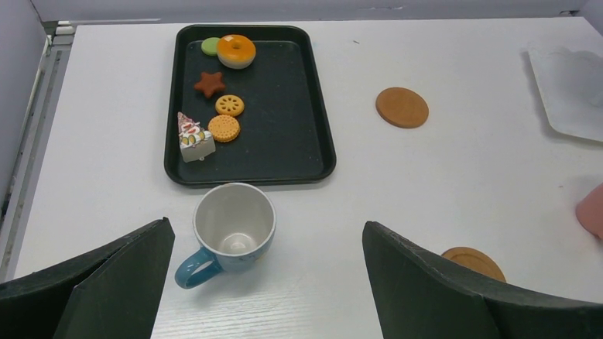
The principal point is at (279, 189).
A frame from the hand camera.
Taking the point where the gripper's fingers meet when closed as the origin, give the x, y, z location of the blue cup in centimeters along the camera axes, x right, y down, z forward.
(-4.8, 1.8, 24.7)
